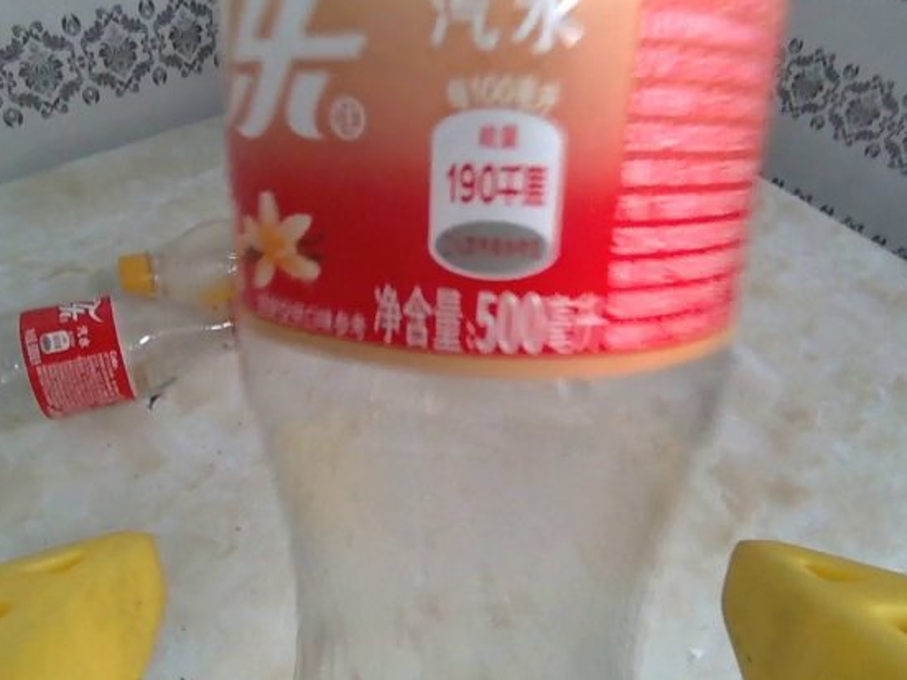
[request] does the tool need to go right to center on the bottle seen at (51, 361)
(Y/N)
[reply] N
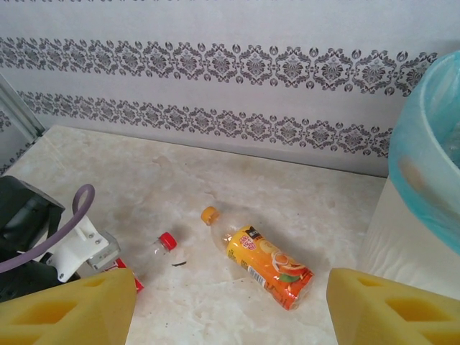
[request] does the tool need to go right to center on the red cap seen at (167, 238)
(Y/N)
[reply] N
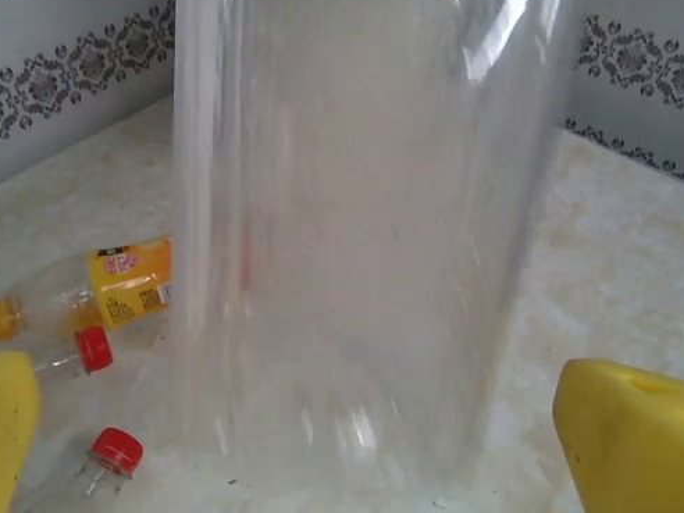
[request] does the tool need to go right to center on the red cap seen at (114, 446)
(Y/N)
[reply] N
